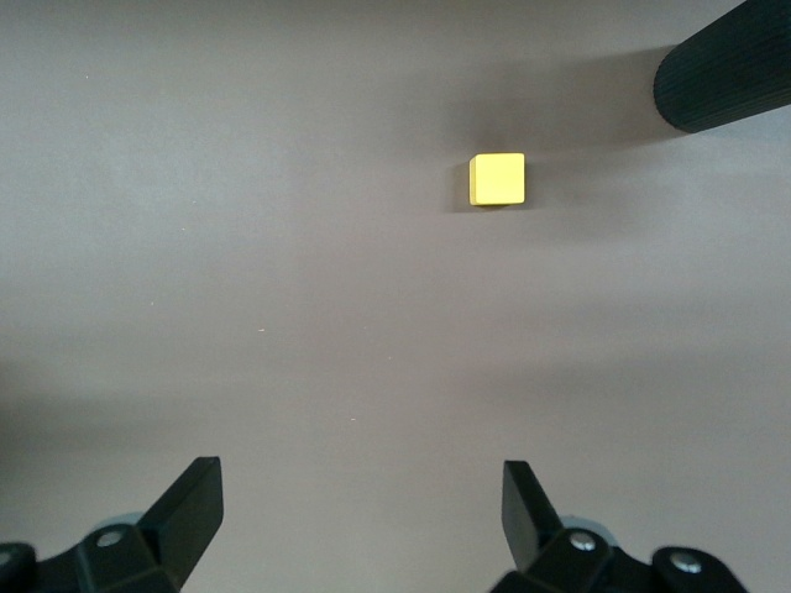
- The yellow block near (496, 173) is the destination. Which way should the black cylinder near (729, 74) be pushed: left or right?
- left
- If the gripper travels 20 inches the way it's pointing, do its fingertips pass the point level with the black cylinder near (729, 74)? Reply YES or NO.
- YES
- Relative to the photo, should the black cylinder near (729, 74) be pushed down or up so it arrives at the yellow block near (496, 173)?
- down
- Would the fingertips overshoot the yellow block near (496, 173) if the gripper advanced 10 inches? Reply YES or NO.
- NO
